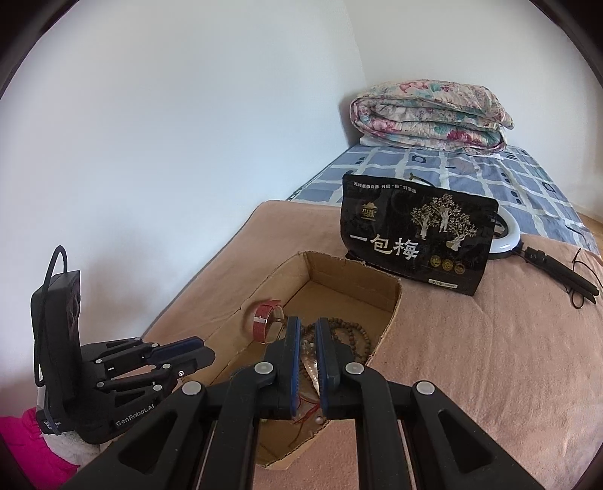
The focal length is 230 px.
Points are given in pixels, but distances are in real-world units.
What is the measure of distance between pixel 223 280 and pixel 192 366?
0.938 feet

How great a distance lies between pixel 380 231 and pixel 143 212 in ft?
1.371

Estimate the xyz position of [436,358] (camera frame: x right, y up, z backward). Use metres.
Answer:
(0.167, -0.120, -0.236)

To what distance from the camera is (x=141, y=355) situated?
16.4 centimetres

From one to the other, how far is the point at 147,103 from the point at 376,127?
890 millimetres

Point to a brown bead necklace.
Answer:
(356, 336)

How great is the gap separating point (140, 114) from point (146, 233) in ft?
0.766

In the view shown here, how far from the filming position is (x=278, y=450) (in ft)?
0.634

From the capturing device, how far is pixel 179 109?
0.347 metres

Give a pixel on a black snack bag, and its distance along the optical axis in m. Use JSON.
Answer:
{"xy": [415, 234], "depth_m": 0.305}

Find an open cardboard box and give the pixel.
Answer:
[393, 298]

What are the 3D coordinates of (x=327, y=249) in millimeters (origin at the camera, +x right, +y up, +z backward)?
(47, 23, -444)

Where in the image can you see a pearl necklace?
(311, 362)

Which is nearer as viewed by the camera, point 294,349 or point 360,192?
point 294,349

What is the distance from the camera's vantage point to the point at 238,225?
0.569 meters

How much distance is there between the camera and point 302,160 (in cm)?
73.7

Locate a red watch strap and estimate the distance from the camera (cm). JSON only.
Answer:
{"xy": [262, 320], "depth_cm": 27.7}

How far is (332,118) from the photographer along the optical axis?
840 mm

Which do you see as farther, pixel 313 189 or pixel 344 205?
pixel 313 189

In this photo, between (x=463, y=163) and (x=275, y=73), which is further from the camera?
(x=463, y=163)

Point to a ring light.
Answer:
[507, 234]

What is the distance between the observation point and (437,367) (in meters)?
0.226

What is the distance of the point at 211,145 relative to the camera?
0.444 m
